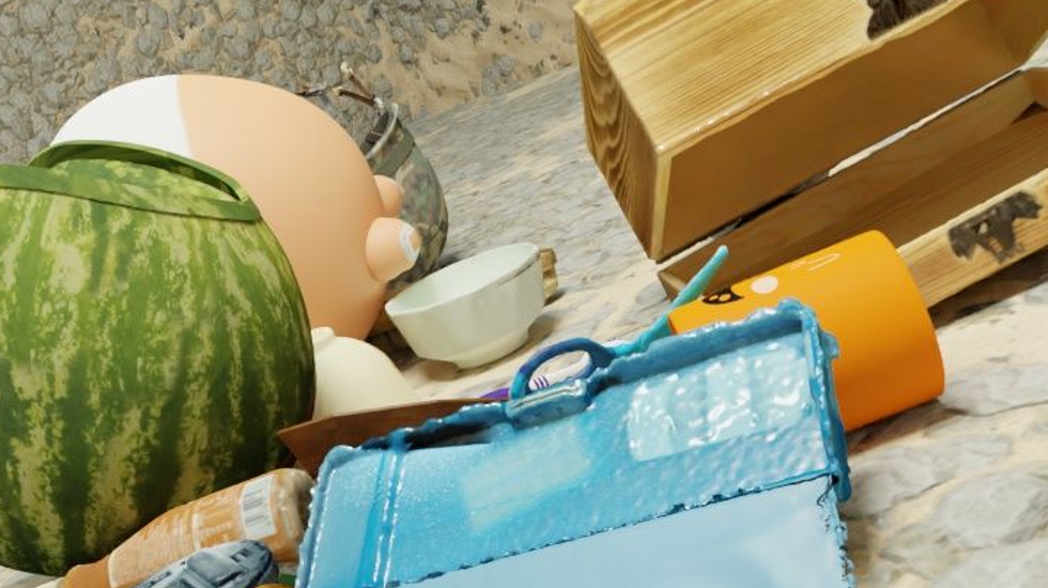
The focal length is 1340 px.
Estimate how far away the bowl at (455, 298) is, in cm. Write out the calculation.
Edges: (394, 326), (543, 253)
Physical size across the line of sight ≈ 11.7 cm
Size in pixels = √((543 - 394)² + (326 - 253)²) = 166 px
Depth = focal length · physical size / size in pixels = 1340 · 11.7 / 166 = 94.4 cm
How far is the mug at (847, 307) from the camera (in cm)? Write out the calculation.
Edges: (673, 333), (893, 248)
Physical size across the line of sight ≈ 10.6 cm
Size in pixels = √((893 - 673)² + (333 - 248)²) = 236 px
Depth = focal length · physical size / size in pixels = 1340 · 10.6 / 236 = 60.2 cm
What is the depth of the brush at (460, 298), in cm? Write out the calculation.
Edges: (399, 333), (554, 256)
Physical size across the line of sight ≈ 13.8 cm
Size in pixels = √((554 - 399)² + (333 - 256)²) = 173 px
Depth = focal length · physical size / size in pixels = 1340 · 13.8 / 173 = 106.9 cm
